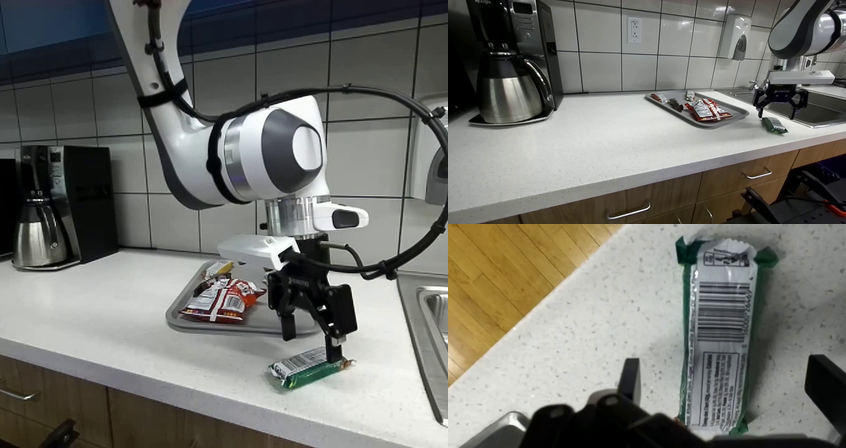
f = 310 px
| estimated depth of the bar near (722, 324) | 15.8 cm. |
| nearest to cam (pixel (830, 259)|pixel (527, 417)) | Pixel (830, 259). |
| pixel (538, 247) range from camera | 109.7 cm. |
| 3D dist the bar near (722, 324) to pixel (527, 417) | 16.7 cm. |
| pixel (815, 395) depth estimate | 14.4 cm. |
